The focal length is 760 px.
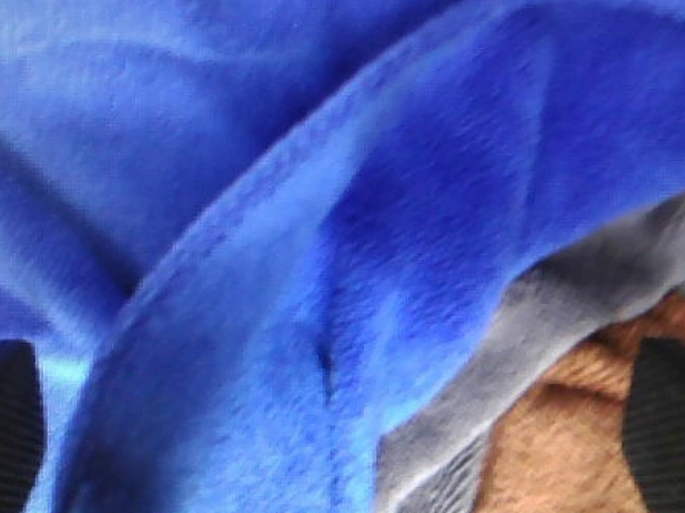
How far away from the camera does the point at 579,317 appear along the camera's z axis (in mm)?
135

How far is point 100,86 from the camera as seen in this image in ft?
0.397

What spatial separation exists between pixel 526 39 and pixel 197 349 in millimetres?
70

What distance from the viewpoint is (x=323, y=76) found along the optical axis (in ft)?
0.388

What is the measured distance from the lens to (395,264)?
0.124m

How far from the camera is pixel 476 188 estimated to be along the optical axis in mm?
123

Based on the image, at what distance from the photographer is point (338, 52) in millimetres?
117

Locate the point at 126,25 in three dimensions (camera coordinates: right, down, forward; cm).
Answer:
(-3.3, -3.5, 11.3)

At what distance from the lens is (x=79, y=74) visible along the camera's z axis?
0.120 m

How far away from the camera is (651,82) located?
11.9 cm

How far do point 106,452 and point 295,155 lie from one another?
52 millimetres

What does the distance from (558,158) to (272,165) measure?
4.7cm

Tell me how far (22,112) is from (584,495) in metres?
0.121

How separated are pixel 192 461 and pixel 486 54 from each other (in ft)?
0.259

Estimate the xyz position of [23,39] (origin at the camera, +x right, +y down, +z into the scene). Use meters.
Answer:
(-0.048, -0.033, 0.113)

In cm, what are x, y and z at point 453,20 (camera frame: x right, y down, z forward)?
(1.7, -3.6, 11.3)

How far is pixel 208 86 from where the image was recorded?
11.9cm
